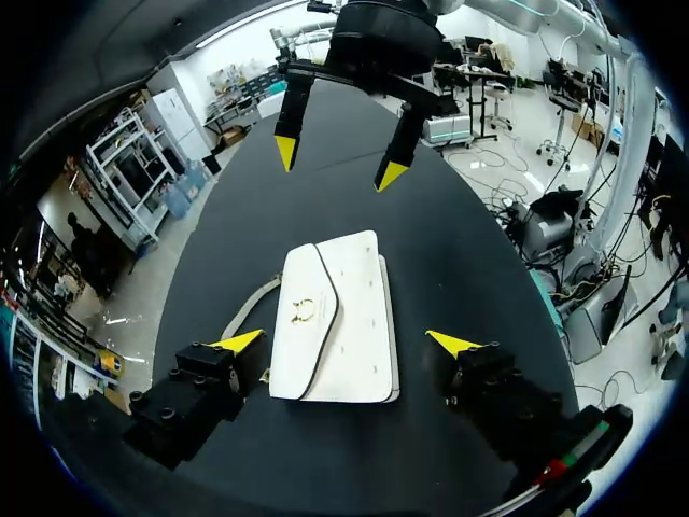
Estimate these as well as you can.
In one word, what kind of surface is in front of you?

Table

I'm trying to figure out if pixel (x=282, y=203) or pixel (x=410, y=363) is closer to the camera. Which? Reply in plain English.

Pixel (x=410, y=363), it seems.

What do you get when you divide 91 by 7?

Dividing 91 by 7 gives 13.

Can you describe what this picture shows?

A white handbag with a flap and a strap lies on a dark table between black gripper fingers with yellow tips, with a cluttered workspace in the background.

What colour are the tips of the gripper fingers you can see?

The fingertips are yellow.

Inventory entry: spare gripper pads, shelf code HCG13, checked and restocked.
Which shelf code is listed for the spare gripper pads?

The shelf code listed is HCG13.

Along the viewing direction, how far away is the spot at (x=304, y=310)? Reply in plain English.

It's 9.8 inches away.

